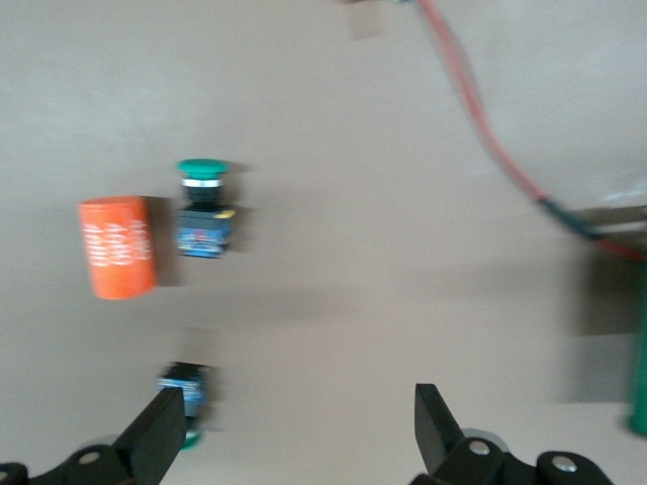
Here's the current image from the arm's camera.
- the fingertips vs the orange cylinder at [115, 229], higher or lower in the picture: lower
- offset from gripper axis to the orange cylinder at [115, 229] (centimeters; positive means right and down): (-16, -6)
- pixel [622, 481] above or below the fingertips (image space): below
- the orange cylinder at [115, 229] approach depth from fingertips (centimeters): 15
